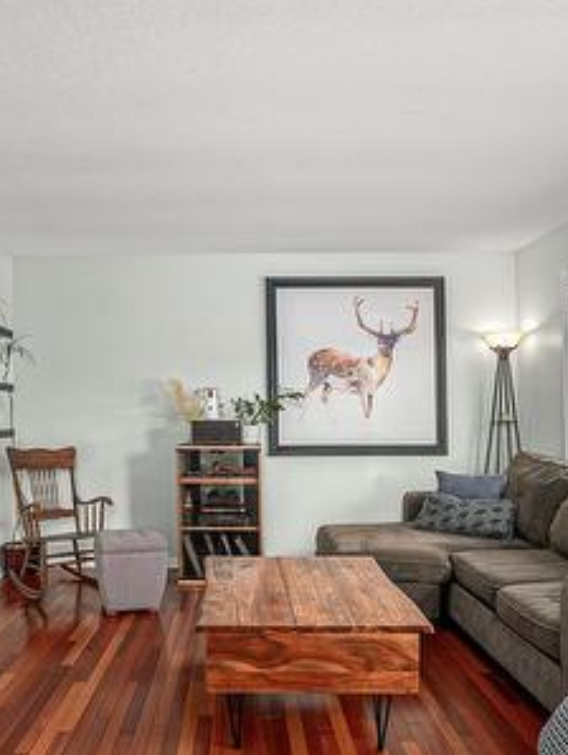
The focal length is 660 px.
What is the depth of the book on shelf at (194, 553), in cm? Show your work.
Opposite edges: (185, 535), (203, 577)
Actual span ≈ 33.3 cm
Span in the image = √((203 − 185)² + (577 − 535)²) = 46 px
Distance from the camera = focal length × actual span / span in the image = 660 × 33.3 / 46 = 477.8 cm
